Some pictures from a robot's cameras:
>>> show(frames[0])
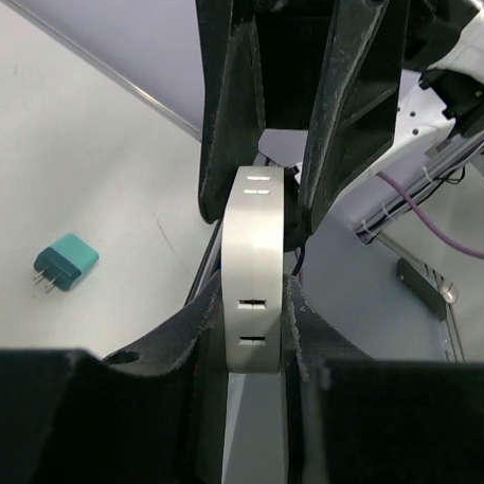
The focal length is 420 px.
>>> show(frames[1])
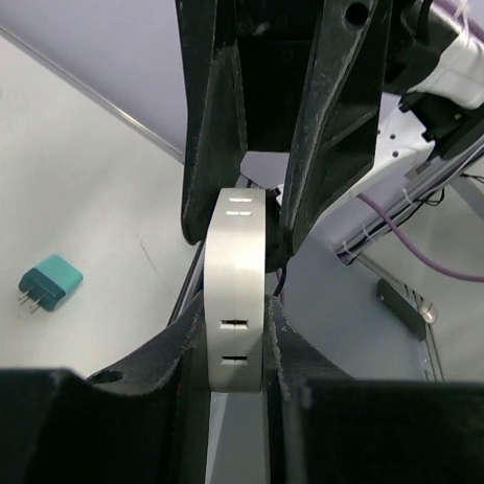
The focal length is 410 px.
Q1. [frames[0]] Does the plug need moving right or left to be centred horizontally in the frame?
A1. right

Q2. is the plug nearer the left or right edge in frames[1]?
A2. left

